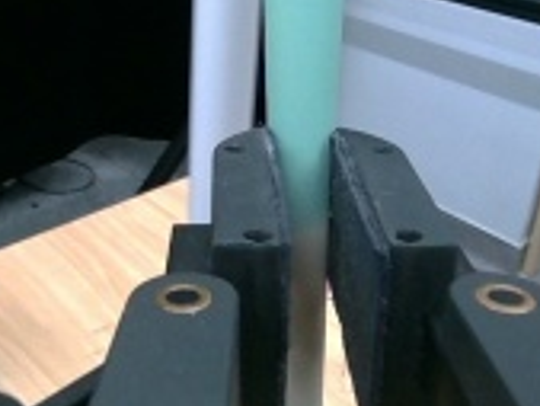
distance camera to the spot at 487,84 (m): 1.56
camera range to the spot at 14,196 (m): 1.78
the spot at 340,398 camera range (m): 0.51
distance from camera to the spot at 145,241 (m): 0.65
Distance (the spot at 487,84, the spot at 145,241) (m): 1.14
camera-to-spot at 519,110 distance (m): 1.54
